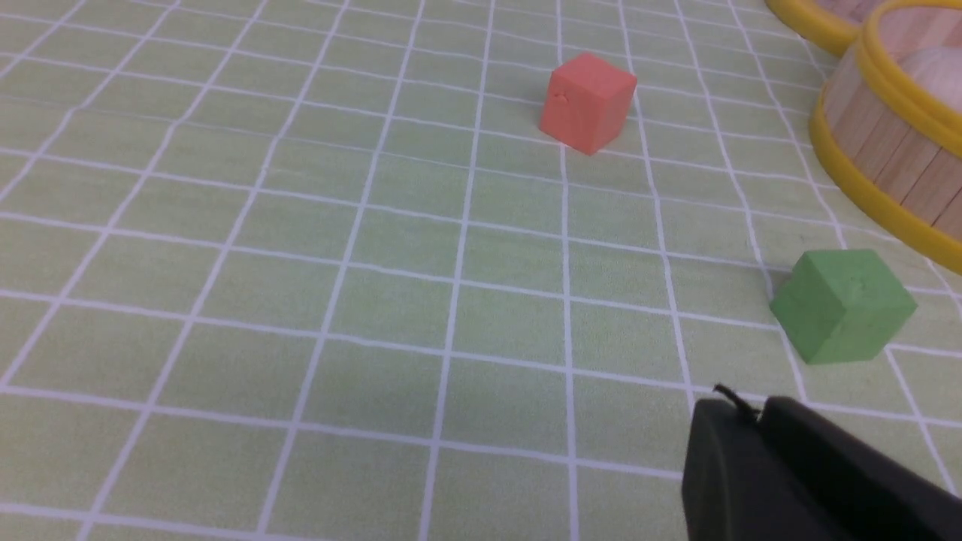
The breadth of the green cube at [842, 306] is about 4.9 centimeters.
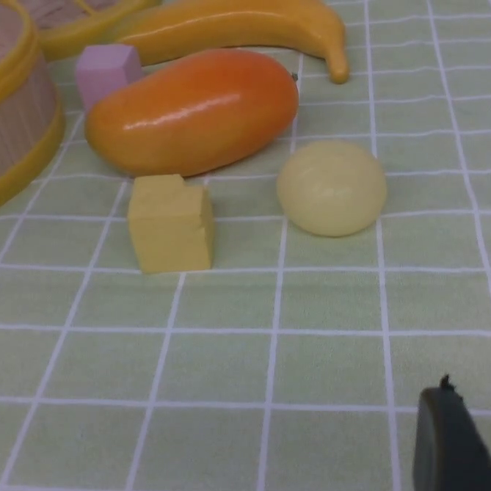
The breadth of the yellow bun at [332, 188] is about 5.4 centimeters.
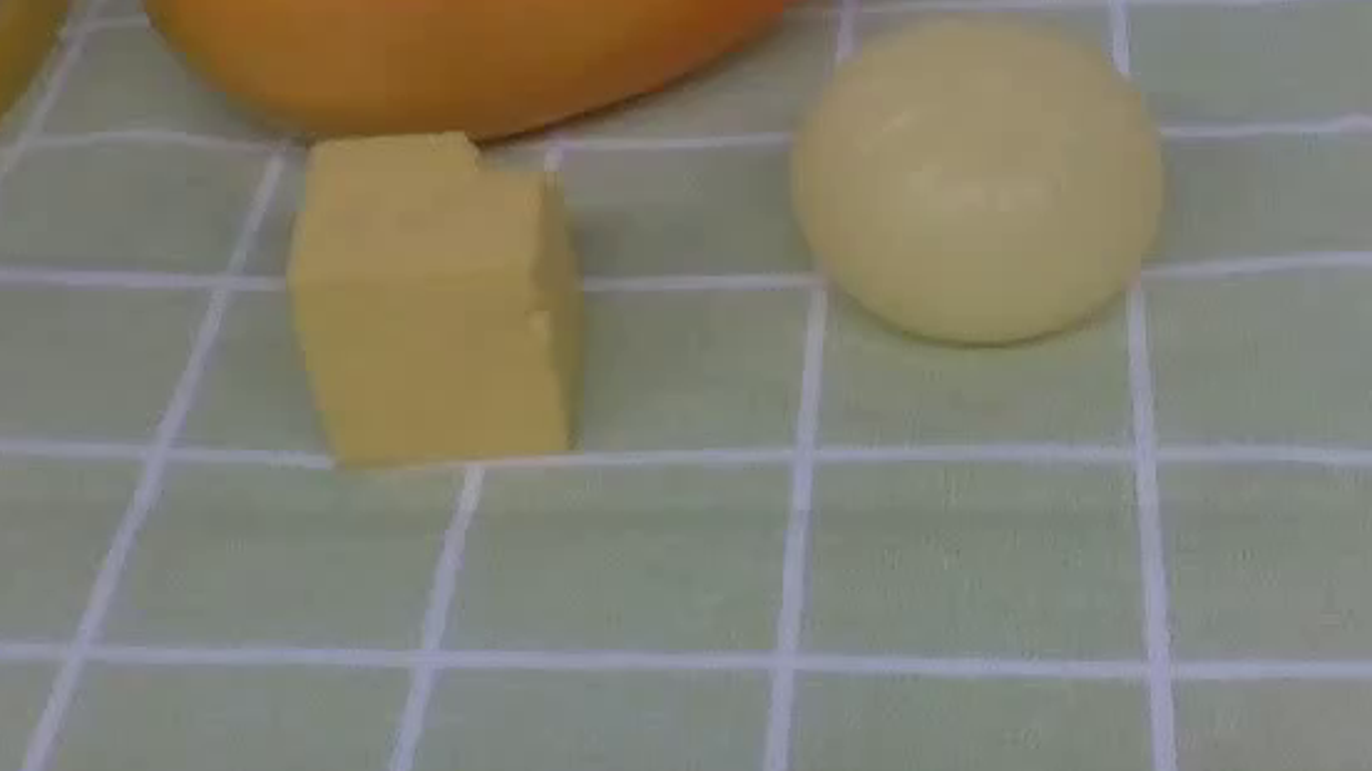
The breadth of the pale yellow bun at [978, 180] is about 5.4 centimeters.
